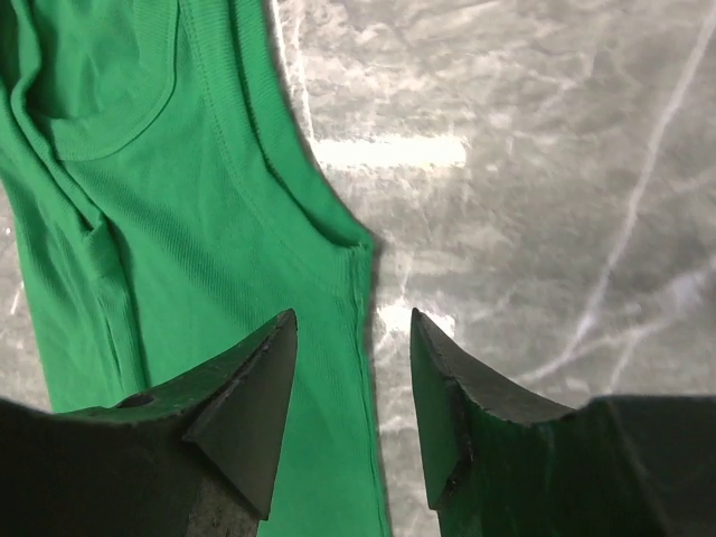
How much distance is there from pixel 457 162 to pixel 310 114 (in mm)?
73

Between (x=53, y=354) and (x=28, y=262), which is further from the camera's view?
(x=53, y=354)

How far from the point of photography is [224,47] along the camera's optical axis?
0.207 meters

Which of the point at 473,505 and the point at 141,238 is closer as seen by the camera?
the point at 473,505

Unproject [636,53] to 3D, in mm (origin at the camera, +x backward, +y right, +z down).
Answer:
(-155, 96, -76)

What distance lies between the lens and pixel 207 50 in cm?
21.1

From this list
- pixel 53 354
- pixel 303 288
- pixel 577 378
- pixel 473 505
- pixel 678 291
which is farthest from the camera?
pixel 53 354

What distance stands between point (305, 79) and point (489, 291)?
12.8 centimetres

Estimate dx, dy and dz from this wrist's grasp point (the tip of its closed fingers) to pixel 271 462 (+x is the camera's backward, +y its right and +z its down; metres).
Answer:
(0.038, -0.019, 0.032)

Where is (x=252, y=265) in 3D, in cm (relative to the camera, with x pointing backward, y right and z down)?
(-23.5, -6.1, 0.0)

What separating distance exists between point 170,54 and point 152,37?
0.049 ft

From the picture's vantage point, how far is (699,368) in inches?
6.71

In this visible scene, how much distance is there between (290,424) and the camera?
0.251m

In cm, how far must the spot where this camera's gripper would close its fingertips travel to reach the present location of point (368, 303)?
6.9

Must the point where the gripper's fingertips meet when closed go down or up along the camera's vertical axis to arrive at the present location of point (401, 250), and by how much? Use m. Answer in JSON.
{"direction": "up", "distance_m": 0.026}

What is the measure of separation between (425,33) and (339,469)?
224 mm

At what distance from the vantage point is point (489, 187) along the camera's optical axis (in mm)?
185

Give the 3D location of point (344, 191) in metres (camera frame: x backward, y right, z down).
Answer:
(-0.209, -0.011, -0.035)

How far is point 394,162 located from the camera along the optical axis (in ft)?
0.647

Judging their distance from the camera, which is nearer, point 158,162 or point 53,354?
point 158,162

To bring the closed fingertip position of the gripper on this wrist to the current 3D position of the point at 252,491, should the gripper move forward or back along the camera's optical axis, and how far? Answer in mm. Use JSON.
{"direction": "back", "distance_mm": 55}

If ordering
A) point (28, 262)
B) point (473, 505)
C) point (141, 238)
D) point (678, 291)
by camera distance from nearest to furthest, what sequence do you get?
point (473, 505), point (678, 291), point (141, 238), point (28, 262)

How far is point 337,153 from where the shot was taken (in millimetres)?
206

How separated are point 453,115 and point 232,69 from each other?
0.108 meters

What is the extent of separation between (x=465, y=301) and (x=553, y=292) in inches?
1.46

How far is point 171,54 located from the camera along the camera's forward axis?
218 millimetres

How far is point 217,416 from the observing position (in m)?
0.074
